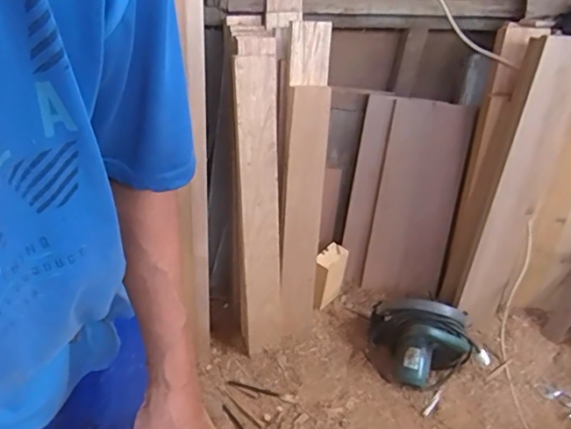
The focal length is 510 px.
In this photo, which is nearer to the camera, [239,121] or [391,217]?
[239,121]

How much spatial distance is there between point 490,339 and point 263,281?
0.706m

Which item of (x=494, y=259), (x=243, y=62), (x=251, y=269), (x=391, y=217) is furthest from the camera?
(x=391, y=217)

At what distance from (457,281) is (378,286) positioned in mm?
249

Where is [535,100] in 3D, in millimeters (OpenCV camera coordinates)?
(580, -265, 1262)

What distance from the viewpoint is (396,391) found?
1.358 m

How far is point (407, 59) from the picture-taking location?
1471mm

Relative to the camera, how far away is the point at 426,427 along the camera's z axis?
1.299m

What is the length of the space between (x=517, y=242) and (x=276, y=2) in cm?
90.6

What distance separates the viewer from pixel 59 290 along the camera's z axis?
351 mm

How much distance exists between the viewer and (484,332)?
1.537 metres

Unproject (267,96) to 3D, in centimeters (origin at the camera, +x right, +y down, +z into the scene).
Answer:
(-4.3, -26.4, 116.0)

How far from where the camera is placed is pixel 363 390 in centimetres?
135.1

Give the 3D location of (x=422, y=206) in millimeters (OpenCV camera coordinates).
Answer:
(408, -23, 1586)

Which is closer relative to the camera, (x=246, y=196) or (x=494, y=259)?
(x=246, y=196)

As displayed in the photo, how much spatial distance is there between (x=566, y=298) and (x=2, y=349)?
159.9 cm

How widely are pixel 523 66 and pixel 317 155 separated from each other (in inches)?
20.50

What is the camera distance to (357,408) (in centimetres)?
131.4

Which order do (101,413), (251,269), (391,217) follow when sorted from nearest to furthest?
(101,413) → (251,269) → (391,217)

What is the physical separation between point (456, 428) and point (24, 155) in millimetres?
1304

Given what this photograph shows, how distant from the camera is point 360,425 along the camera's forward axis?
127.7cm

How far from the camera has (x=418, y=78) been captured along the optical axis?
5.026ft
